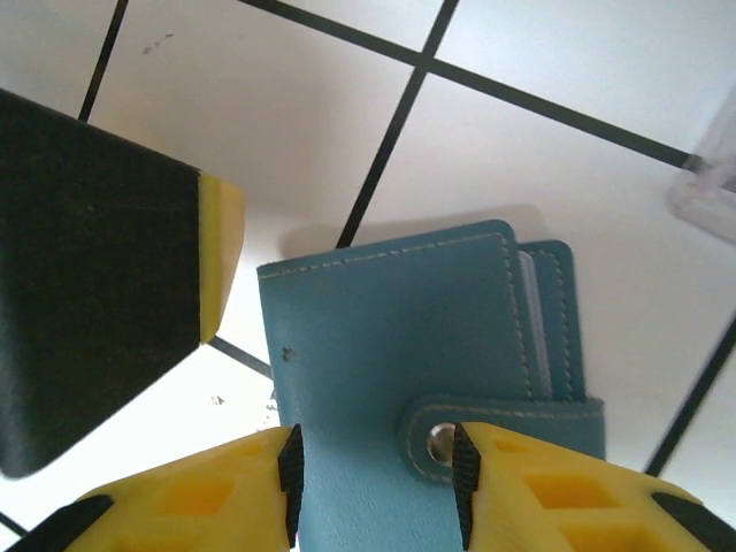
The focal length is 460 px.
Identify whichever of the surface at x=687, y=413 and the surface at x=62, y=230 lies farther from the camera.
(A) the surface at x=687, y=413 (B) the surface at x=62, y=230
(A) the surface at x=687, y=413
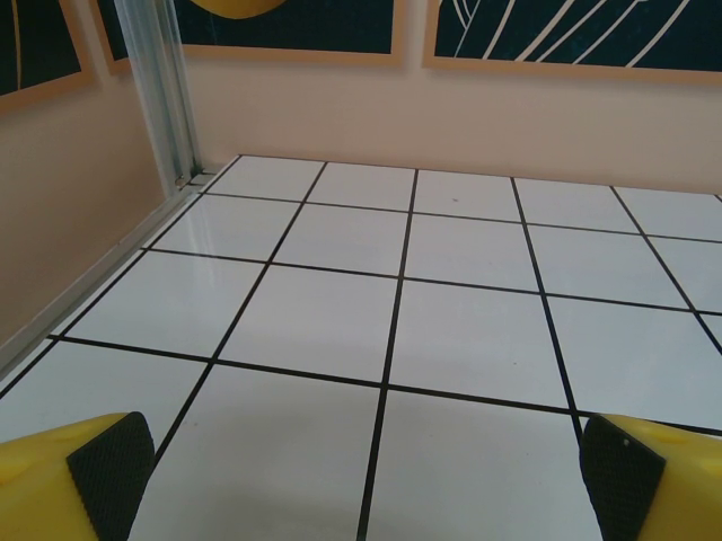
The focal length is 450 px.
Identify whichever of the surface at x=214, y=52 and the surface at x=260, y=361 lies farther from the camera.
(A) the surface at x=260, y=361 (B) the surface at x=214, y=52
(B) the surface at x=214, y=52
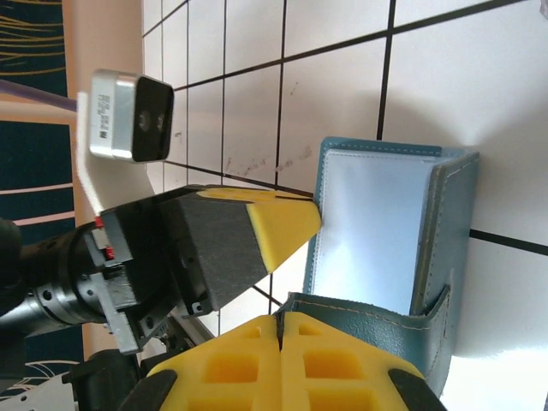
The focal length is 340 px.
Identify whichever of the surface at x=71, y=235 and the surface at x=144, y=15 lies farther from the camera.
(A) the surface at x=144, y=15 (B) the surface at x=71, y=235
(A) the surface at x=144, y=15
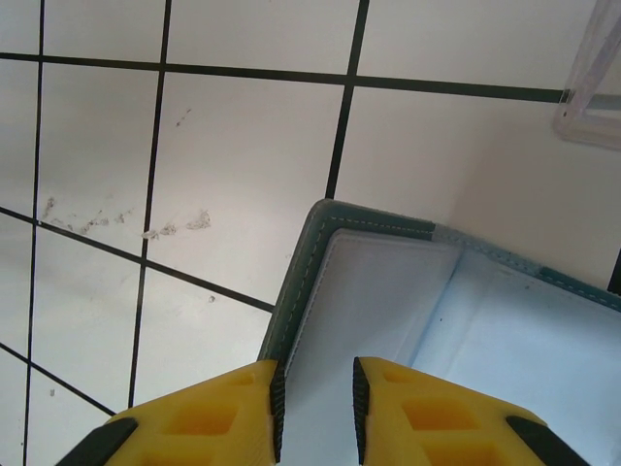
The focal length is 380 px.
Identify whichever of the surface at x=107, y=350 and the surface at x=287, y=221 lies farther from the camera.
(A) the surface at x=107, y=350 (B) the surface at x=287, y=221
(A) the surface at x=107, y=350
